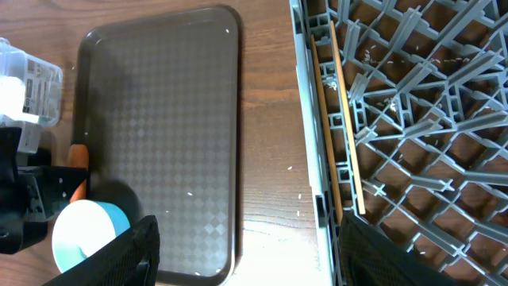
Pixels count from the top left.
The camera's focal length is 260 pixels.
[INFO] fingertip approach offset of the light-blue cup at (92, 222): 25 centimetres
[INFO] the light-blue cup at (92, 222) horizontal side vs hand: Left
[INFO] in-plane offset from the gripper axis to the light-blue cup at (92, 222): 26 centimetres left, then 22 centimetres down
